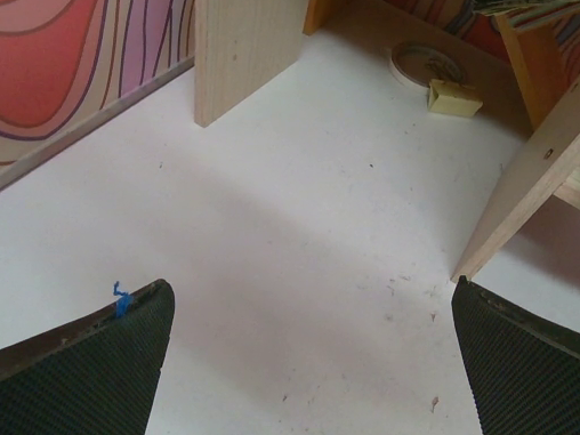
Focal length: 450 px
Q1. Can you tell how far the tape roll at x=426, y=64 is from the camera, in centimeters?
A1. 51.5 cm.

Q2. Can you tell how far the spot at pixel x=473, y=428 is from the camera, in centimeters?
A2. 27.1 cm.

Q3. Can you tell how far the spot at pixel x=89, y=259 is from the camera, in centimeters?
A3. 30.2 cm.

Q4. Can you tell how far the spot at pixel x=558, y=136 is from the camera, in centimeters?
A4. 27.2 cm.

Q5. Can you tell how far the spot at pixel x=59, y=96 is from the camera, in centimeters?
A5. 40.9 cm.

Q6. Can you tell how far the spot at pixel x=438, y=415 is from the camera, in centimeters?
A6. 27.3 cm.

